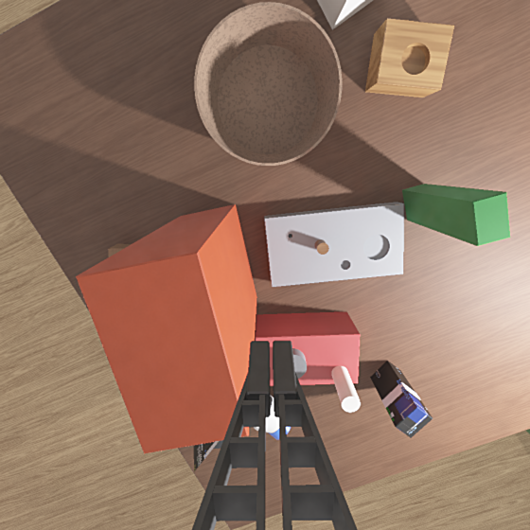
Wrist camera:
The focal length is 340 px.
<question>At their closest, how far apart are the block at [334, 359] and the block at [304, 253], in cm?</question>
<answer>4.2</answer>
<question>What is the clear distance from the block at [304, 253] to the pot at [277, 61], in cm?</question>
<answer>5.8</answer>
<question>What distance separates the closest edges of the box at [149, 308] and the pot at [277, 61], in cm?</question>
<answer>4.7</answer>
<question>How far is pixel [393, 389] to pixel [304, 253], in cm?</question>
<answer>19.0</answer>
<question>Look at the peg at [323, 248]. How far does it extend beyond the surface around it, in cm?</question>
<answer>1.8</answer>
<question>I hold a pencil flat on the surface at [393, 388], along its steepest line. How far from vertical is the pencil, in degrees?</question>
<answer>0</answer>
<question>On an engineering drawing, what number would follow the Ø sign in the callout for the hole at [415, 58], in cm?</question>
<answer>2.6</answer>
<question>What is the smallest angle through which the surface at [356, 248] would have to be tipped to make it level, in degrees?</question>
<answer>0</answer>
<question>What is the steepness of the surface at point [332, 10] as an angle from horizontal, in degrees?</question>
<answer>90</answer>
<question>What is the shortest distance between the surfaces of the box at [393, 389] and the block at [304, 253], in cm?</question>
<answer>12.1</answer>
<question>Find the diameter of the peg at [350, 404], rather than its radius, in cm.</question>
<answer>1.7</answer>
